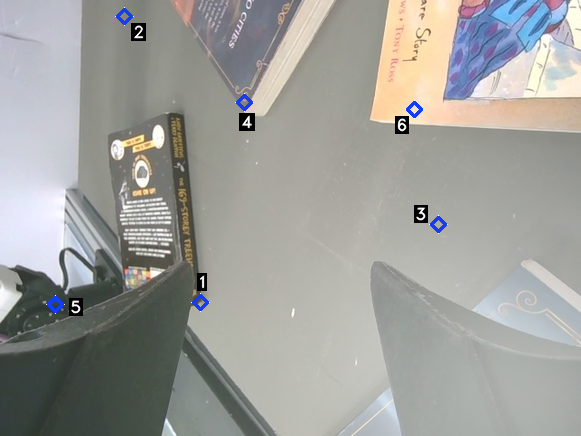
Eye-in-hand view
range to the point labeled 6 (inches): 7
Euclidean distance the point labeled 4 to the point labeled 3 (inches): 6
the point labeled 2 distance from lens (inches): 17
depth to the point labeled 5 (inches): 17
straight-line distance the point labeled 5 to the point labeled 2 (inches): 15
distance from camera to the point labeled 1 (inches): 15
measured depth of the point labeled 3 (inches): 7
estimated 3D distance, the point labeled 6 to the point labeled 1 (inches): 11
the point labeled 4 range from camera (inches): 10
